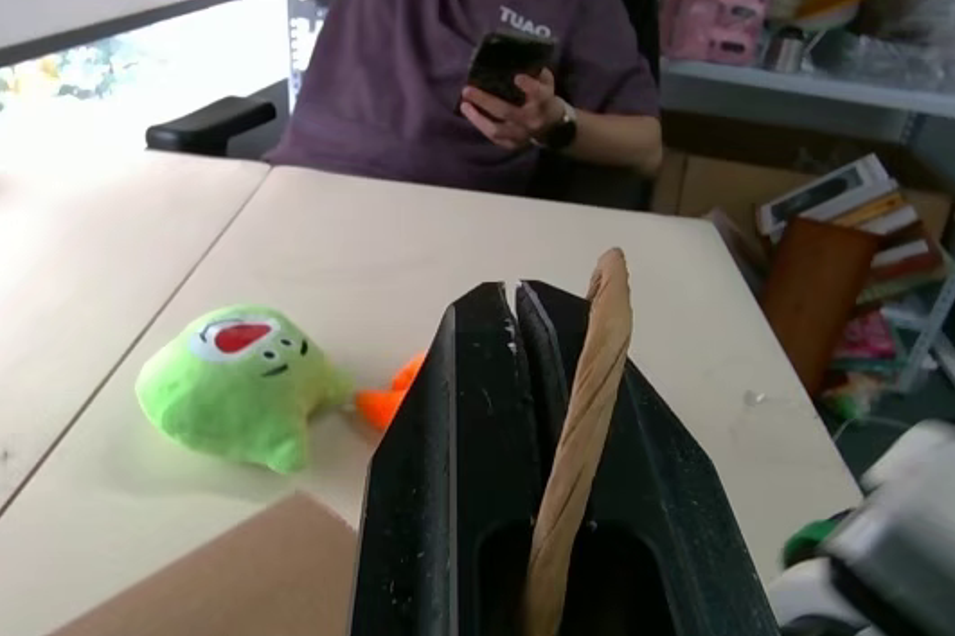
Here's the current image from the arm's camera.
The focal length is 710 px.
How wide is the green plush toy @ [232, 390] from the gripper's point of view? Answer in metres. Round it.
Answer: 0.08 metres
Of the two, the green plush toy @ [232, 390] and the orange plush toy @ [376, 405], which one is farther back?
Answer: The orange plush toy
